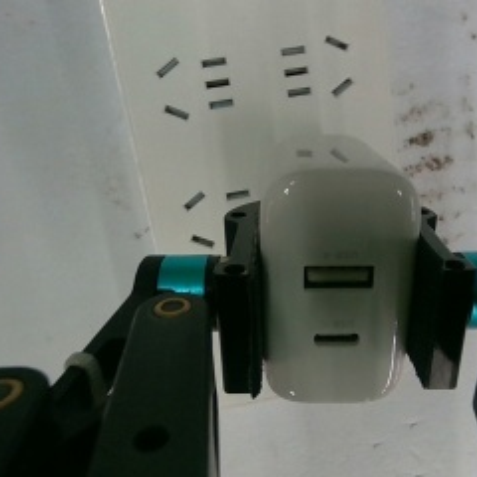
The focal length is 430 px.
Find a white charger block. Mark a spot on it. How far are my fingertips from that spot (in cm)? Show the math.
Where the fingertips would meet: at (317, 263), depth: about 11.2 cm
White charger block: at (340, 215), depth: about 8.6 cm
Ahead = object depth - fingertip depth = 8.6 - 11.2 = -2.6 cm
Right of the fingertips: about 0.3 cm
Down from the fingertips: about -1.1 cm
Total distance = sqrt(ahead^2 + right^2 + down^2) = sqrt((-2.6)^2 + 0.3^2 + (-1.1)^2) = 2.8 cm
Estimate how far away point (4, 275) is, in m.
0.17
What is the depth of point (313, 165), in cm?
8.7
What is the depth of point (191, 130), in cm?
13.7
